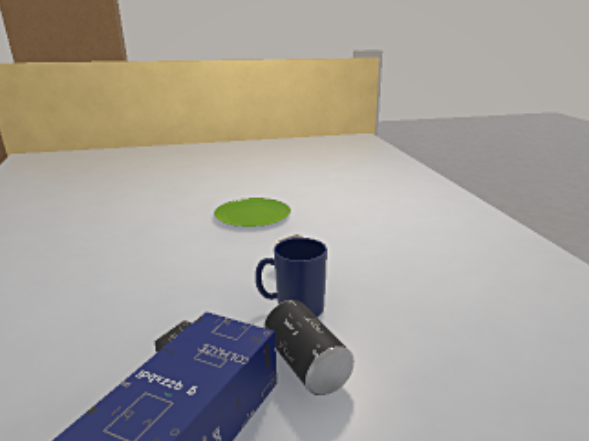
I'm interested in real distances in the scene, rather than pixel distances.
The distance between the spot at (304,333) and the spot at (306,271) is 4.6 in.
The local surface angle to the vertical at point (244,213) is 88 degrees.
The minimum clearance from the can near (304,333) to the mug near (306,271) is 1.2 in.
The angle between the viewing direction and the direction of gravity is 67 degrees.
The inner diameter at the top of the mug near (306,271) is 2.8 in.
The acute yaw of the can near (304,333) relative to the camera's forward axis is 27 degrees.
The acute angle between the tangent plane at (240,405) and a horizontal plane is 90 degrees.
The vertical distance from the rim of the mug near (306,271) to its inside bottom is 3.7 in.
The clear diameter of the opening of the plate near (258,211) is 6.3 in.
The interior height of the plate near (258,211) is 0.4 in.
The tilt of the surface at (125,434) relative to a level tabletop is 0 degrees.
